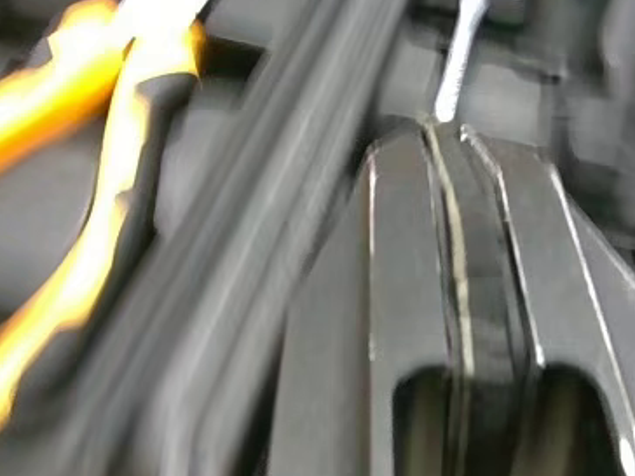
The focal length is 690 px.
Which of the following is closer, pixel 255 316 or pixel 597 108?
pixel 255 316

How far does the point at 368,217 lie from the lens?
0.070 meters

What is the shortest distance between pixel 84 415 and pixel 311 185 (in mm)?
57

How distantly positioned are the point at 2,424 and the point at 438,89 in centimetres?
11.8

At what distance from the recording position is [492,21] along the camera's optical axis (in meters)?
0.197

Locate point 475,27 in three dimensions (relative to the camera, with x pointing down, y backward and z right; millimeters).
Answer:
(-61, -191, 45)

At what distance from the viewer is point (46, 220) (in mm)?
145

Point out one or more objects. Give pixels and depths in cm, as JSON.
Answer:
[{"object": "silver shaft", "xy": [454, 65], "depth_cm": 18.0}]

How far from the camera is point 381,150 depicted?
8.4 cm

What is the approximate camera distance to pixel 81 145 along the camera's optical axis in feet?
0.516

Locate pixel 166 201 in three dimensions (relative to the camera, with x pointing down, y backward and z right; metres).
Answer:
(-0.008, -0.146, -0.031)

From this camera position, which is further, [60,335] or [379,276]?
[60,335]

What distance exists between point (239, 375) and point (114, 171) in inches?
2.23

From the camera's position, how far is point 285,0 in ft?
0.613

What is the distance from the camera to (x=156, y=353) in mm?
116

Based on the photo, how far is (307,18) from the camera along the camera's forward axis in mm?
171

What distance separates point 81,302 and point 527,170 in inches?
3.47

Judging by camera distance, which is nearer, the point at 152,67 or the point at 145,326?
the point at 145,326
